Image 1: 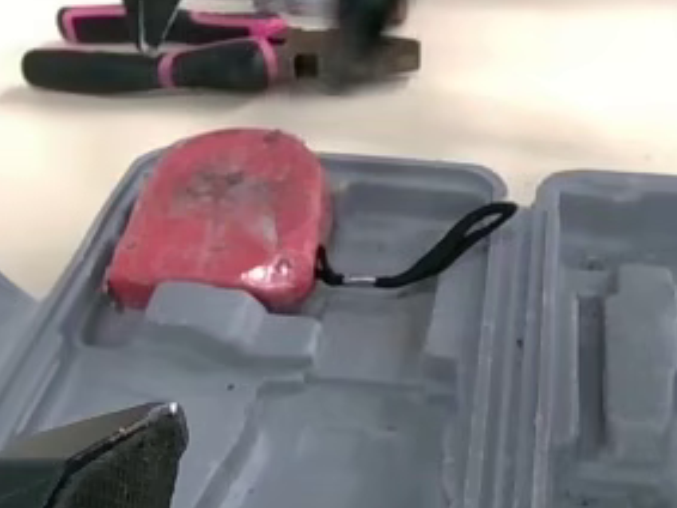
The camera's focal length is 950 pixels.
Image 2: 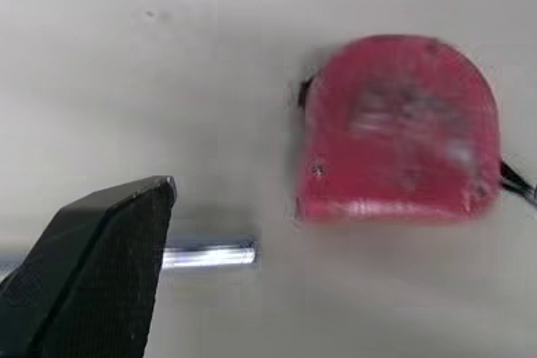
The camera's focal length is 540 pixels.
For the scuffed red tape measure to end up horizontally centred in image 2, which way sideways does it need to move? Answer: left
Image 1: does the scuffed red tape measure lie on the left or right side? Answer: left
